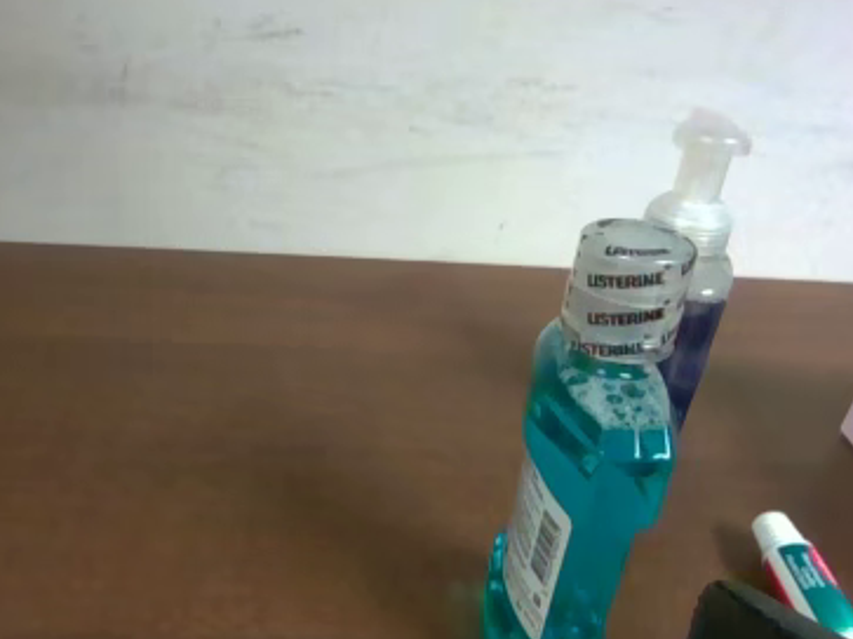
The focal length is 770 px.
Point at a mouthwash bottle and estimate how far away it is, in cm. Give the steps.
Location: (598, 426)
Edges: (525, 461), (663, 490)
Size in the image = sqrt((663 - 525)^2 + (490 - 461)^2) = 141 px
Real size: about 3.9 cm
Depth = focal length * real size / size in the image = 770 * 3.9 / 141 = 21.3 cm
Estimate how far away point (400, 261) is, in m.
0.621
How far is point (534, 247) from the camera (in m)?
0.628
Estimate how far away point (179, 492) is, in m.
0.368
